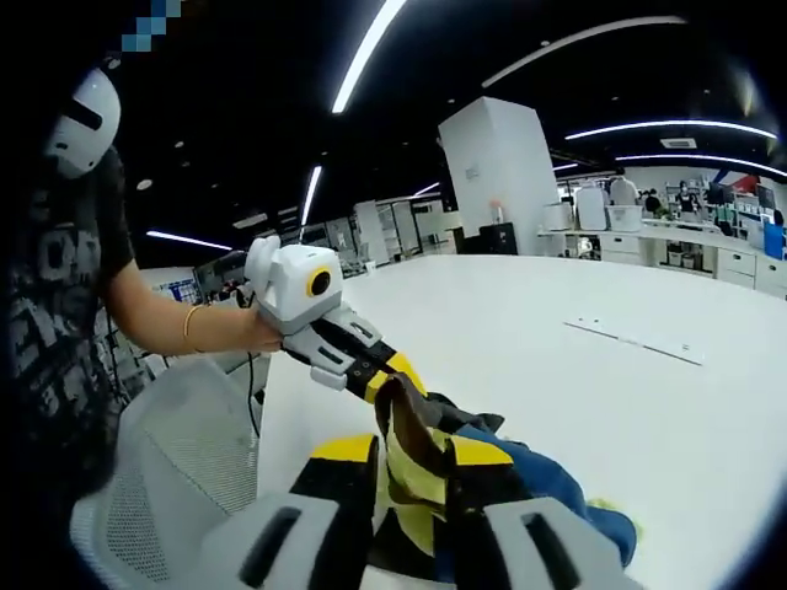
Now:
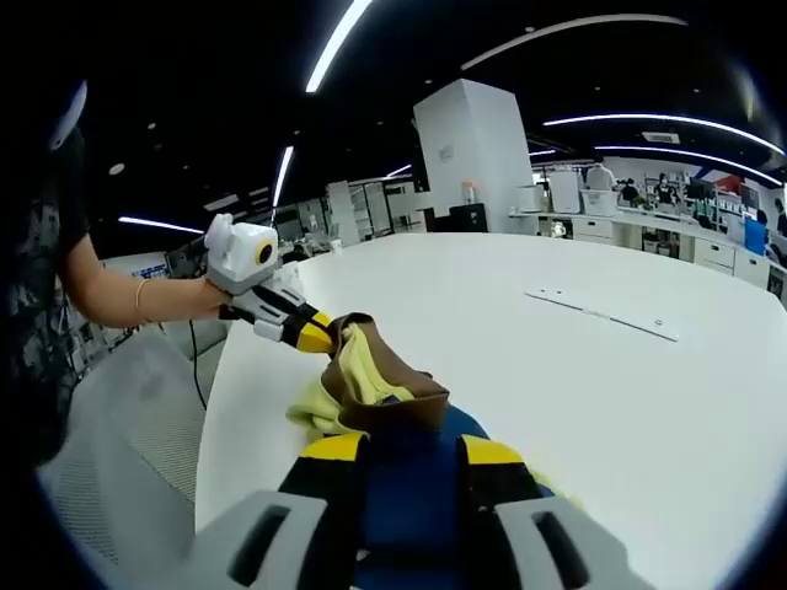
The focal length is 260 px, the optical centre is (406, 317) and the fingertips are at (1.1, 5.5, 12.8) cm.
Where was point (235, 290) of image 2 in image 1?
[286, 330]
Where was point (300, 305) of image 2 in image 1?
[373, 345]
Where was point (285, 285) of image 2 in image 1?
[355, 317]
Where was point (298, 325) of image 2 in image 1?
[366, 374]
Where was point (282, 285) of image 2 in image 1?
[351, 317]
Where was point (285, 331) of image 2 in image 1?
[349, 382]
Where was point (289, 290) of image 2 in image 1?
[360, 324]
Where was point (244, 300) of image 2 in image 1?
[298, 341]
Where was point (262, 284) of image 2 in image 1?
[324, 317]
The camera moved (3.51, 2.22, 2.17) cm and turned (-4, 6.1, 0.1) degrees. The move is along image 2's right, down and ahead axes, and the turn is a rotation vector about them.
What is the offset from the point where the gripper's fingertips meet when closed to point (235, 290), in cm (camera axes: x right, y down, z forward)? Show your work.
In image 1: (286, 330)
Lens distortion: too large to triangulate
Estimated depth ≈ 22.0 cm
Right of the camera ≈ -17.3 cm
Down from the camera ≈ -2.7 cm
Offset = (right, down, depth) - fingertips = (-17.3, -2.7, 22.0) - (1.1, 5.5, 12.8) = (-18.4, -8.2, 9.2) cm
Would closing now pinch that exact spot? no
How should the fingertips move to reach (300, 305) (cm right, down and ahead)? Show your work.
In image 1: (373, 345)
Lens distortion: too large to triangulate
Estimated depth ≈ 27.5 cm
Right of the camera ≈ -11.9 cm
Down from the camera ≈ -1.3 cm
Offset = (right, down, depth) - fingertips = (-11.9, -1.3, 27.5) - (1.1, 5.5, 12.8) = (-13.0, -6.8, 14.7) cm
Would closing now pinch that exact spot? no
